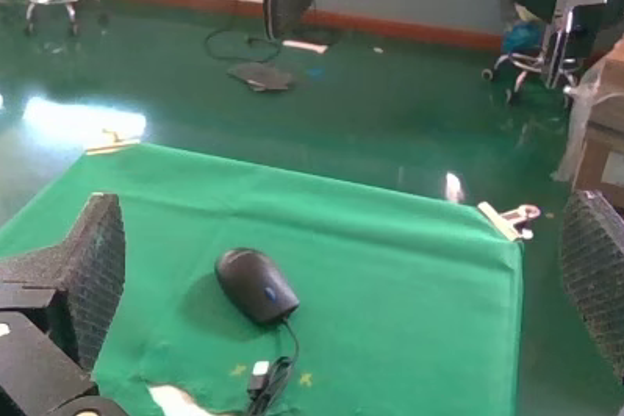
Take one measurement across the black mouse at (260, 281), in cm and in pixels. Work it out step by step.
Real span: about 5.7 cm
Edges: (232, 302), (278, 269)
Span in the image = sqrt((278 - 232)^2 + (302 - 269)^2) = 57 px
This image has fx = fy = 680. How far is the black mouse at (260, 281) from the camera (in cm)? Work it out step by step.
Depth = focal length * real span / span in the image = 680 * 5.7 / 57 = 68.0 cm
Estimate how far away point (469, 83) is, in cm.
268.7
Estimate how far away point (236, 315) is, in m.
0.686
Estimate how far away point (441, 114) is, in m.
2.471
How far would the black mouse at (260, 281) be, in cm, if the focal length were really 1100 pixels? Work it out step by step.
Depth = focal length * real span / span in the image = 1100 * 5.7 / 57 = 110.0 cm
